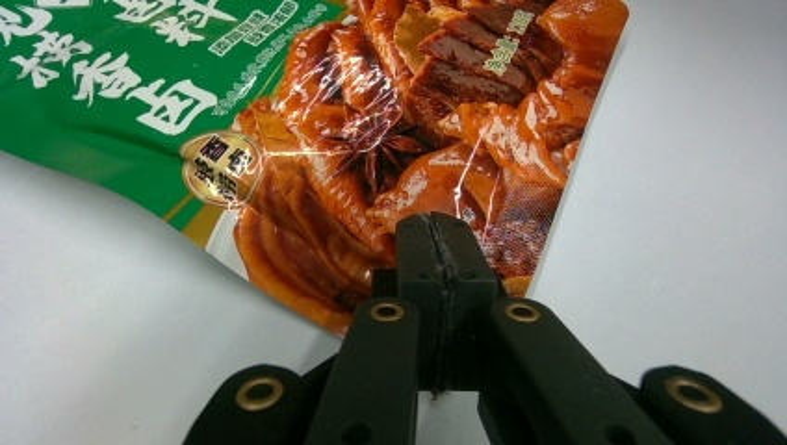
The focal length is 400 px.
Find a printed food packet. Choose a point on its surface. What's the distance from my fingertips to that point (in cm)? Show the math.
Where the fingertips would meet: pixel (428, 249), depth ≈ 11.4 cm
Printed food packet: pixel (418, 115), depth ≈ 13.0 cm
Ahead = object depth − fingertip depth = 13.0 − 11.4 = 1.6 cm
Right of the fingertips ≈ -0.2 cm
Down from the fingertips ≈ -4.2 cm
Total distance = √(ahead² + right² + down²) = √(1.6² + (-0.2)² + (-4.2)²) = 4.5 cm
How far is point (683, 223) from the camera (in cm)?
12.8
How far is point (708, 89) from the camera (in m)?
0.156
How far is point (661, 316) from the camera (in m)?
0.114
